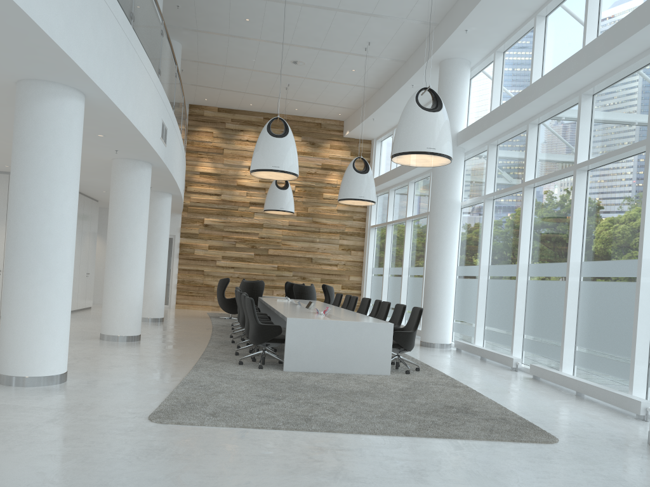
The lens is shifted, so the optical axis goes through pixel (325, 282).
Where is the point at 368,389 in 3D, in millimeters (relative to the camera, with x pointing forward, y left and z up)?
(6751, -521, -1279)

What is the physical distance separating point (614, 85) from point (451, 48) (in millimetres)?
4546

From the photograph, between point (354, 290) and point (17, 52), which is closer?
point (17, 52)

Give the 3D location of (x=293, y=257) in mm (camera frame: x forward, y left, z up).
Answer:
(18936, 1057, 831)

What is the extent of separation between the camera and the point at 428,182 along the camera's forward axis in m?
15.0

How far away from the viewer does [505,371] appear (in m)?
9.17

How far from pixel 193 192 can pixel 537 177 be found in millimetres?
12098

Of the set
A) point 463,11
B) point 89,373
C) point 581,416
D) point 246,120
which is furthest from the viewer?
point 246,120

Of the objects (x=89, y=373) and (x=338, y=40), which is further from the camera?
(x=338, y=40)

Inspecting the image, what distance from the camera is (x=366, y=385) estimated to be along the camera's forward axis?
6.95 m

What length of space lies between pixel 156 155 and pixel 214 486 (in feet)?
22.4

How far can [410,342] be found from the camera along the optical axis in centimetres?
817

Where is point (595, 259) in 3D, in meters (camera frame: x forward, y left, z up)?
(7.79, -3.74, 0.32)

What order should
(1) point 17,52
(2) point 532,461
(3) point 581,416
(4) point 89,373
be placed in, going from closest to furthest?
(2) point 532,461 < (1) point 17,52 < (3) point 581,416 < (4) point 89,373

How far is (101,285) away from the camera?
18.1 metres

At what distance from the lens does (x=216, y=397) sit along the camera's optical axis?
225 inches

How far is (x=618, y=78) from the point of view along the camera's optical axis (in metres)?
7.44

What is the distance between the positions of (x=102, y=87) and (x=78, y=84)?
0.79ft

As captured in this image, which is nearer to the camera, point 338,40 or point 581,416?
point 581,416

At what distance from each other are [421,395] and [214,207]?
44.0 feet

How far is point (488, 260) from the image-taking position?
444 inches

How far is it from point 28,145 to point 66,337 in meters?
2.00

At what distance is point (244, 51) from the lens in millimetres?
13720
